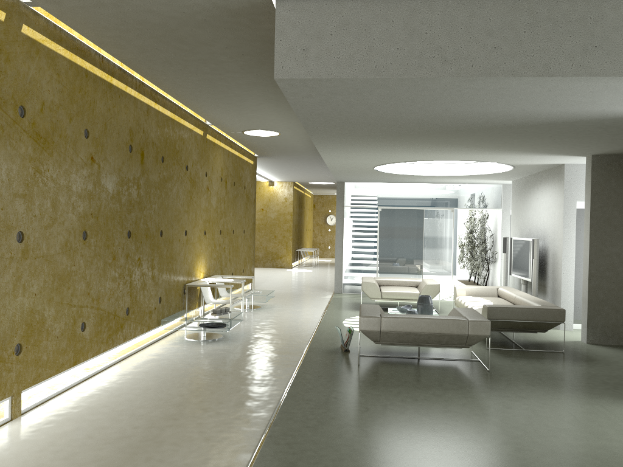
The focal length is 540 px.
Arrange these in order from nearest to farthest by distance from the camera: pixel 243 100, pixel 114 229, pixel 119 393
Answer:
pixel 119 393 < pixel 114 229 < pixel 243 100

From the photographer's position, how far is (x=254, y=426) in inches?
167

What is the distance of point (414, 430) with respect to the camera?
4.25 metres

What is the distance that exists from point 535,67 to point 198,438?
3660mm

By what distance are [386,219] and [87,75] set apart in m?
8.70

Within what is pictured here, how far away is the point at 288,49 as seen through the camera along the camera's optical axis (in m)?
4.07

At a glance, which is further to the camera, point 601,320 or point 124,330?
point 601,320

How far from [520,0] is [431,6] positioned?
632 millimetres

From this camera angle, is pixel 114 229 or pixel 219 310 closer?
pixel 114 229

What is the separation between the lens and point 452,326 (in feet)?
20.0

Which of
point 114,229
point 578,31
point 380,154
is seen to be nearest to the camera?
point 578,31

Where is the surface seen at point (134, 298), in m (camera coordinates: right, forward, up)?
(-2.13, 6.49, -0.78)

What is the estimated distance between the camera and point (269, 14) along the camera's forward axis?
4.39 meters

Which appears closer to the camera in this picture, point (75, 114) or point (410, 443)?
point (410, 443)

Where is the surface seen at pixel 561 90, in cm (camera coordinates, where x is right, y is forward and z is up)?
(198, 426, 113)

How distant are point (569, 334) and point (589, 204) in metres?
2.12

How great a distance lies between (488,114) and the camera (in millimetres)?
5155

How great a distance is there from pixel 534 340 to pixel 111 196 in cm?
613

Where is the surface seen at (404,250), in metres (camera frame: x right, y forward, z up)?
(2.22, 12.89, -0.41)

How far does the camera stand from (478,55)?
3.94 m

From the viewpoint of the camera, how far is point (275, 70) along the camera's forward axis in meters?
4.08

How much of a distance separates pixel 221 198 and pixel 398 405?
6405mm

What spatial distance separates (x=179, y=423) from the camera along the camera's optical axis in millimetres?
4278
